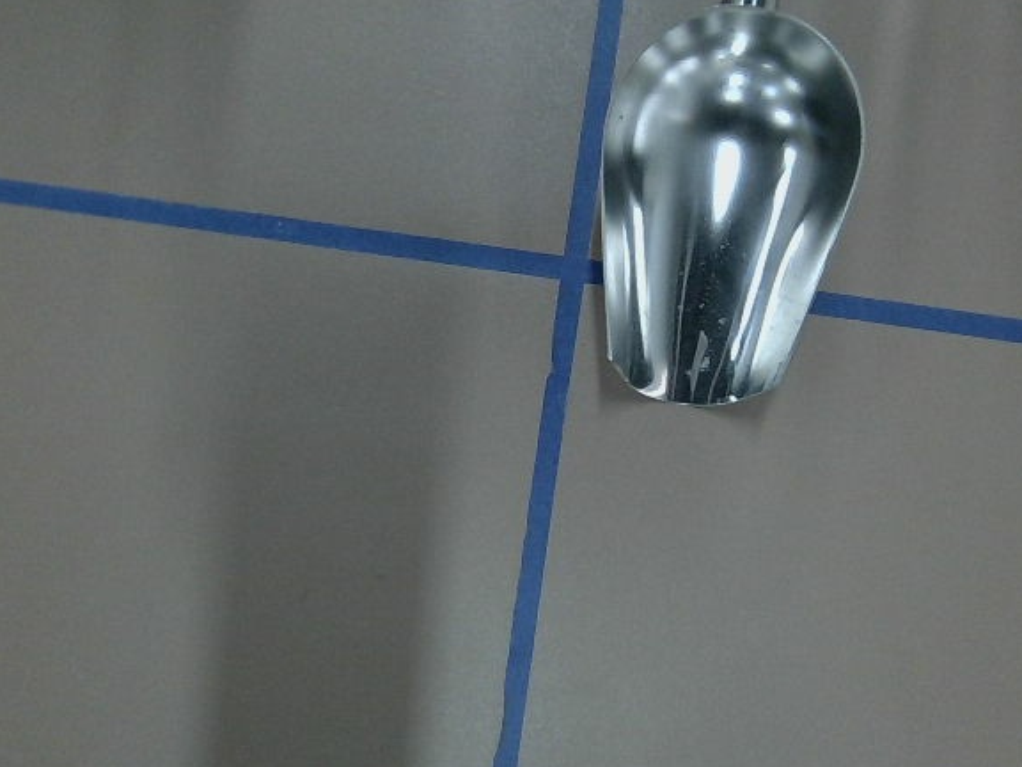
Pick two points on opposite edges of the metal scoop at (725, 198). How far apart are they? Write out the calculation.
Actual span ≈ 9.5 cm
Edge pixels: (600, 187), (847, 210)
Span in the image = √((847 − 600)² + (210 − 187)²) = 248 px
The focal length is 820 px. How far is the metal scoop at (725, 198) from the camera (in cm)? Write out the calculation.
Depth = focal length × actual span / span in the image = 820 × 9.5 / 248 = 31.4 cm
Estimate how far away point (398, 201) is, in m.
0.342
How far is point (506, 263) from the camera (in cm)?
34.3
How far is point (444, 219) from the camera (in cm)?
34.2
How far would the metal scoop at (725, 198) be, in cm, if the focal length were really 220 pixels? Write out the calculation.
Depth = focal length × actual span / span in the image = 220 × 9.5 / 248 = 8.4 cm
